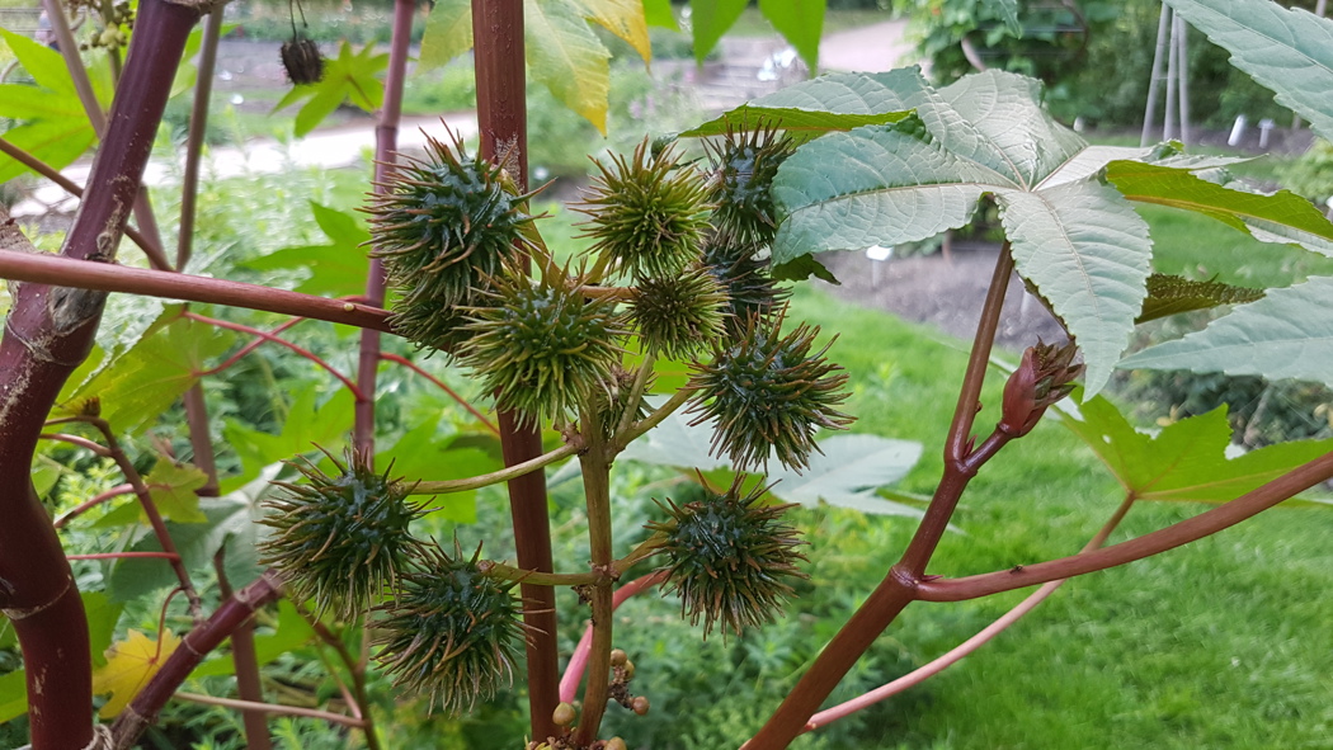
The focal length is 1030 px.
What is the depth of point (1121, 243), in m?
0.191
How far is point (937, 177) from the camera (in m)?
0.217
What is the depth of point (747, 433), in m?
0.193
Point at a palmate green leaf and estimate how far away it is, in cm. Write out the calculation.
Pixel: (952, 184)
Edge pixels: (797, 150), (1149, 256)
Apparent span = √((1149 − 797)² + (256 − 150)²) = 368 px
Actual span ≈ 7.3 cm
Distance from the camera = focal length × actual span / apparent span = 1030 × 7.3 / 368 = 20.4 cm
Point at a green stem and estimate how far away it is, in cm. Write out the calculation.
Pixel: (498, 475)
Edge pixels: (410, 493), (580, 449)
Apparent span = √((580 − 410)² + (493 − 449)²) = 176 px
Actual span ≈ 3.1 cm
Distance from the camera = focal length × actual span / apparent span = 1030 × 3.1 / 176 = 18.1 cm
